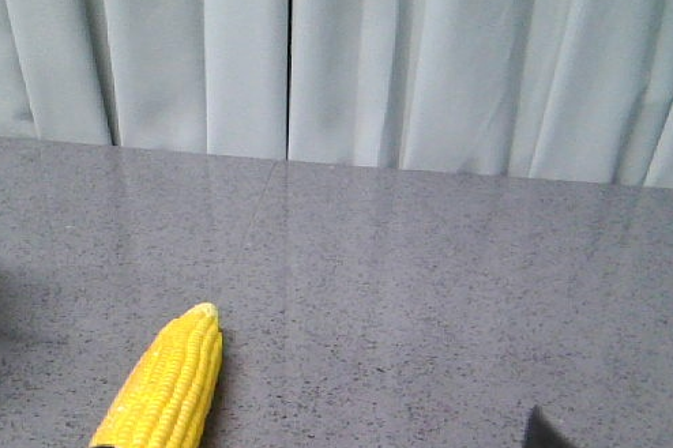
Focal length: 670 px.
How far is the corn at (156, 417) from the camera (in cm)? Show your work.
Real size ≈ 4.7 cm
Endpoints: (113, 403), (200, 431)
Size in the image = √((200 − 113)² + (431 − 403)²) = 91 px
Distance from the camera = focal length × real size ÷ size in the image = 670 × 4.7 ÷ 91 = 34.6 cm
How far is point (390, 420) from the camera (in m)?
0.41
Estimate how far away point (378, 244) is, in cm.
59.8
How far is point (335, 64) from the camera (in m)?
0.70
